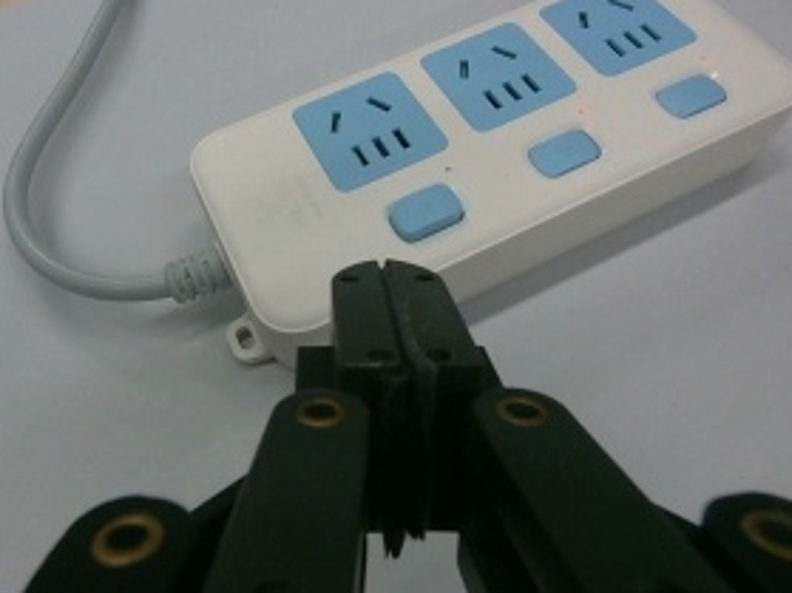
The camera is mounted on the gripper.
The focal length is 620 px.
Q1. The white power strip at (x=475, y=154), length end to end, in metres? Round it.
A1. 0.17 m

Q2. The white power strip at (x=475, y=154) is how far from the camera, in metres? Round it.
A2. 0.17 m

